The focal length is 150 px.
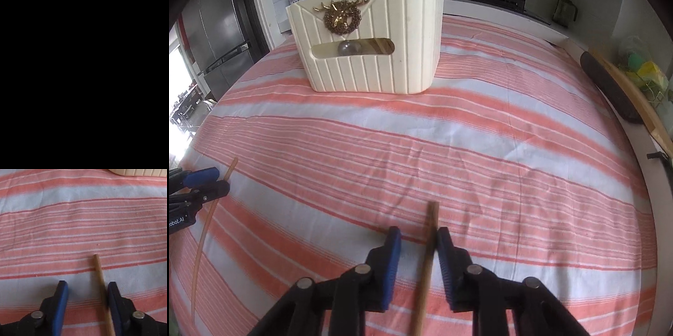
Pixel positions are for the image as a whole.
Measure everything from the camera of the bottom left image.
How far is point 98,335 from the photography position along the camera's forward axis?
0.354ft

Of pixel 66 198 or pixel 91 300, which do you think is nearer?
pixel 91 300

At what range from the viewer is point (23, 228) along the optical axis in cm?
15.1

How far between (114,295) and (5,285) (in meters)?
0.096

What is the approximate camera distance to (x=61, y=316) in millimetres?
90

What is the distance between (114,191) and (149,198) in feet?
0.151

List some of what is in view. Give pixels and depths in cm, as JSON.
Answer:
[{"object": "striped cloth", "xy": [14, 208], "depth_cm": 16.3}, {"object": "pale chopstick", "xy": [99, 277], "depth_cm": 12.9}]

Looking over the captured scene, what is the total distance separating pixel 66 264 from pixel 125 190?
0.120 meters

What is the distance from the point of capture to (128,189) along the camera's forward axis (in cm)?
17.7

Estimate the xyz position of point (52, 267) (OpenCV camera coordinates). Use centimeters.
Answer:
(-2.7, 1.3, 13.3)

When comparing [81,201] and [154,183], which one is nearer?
[81,201]

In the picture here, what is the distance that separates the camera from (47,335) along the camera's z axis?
67 mm

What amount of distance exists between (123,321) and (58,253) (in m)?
0.086

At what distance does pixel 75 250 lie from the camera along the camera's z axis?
140 millimetres

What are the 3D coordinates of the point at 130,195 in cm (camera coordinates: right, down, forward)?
(5.9, -7.1, 17.2)

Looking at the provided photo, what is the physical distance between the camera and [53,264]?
0.440ft

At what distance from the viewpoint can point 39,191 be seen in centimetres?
17.4

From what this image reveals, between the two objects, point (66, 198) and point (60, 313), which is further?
point (66, 198)
